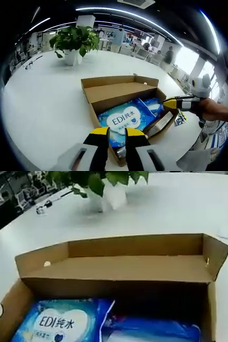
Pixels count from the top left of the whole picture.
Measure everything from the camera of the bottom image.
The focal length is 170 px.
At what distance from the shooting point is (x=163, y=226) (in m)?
0.424

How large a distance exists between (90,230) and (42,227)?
1.190 ft

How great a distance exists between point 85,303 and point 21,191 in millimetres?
6243

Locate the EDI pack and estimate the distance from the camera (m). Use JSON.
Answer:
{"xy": [59, 326], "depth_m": 0.215}

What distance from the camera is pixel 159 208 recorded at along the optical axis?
519mm

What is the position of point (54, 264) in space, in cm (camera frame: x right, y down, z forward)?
(-12.6, 1.5, 34.5)

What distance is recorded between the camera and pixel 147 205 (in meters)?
0.565

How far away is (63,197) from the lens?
123.8 cm

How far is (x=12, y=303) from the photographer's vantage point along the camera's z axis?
9.62 inches

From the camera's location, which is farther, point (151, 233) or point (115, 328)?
point (151, 233)

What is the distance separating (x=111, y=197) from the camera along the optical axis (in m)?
0.596

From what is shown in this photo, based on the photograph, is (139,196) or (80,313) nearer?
(80,313)

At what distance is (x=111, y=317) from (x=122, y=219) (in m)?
0.387

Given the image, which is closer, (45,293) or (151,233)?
(45,293)

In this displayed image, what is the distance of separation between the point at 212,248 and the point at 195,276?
61 mm

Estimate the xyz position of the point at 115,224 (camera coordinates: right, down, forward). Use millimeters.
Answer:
(6, -99, 521)

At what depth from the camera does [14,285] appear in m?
0.256

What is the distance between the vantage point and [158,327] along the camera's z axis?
0.167 metres
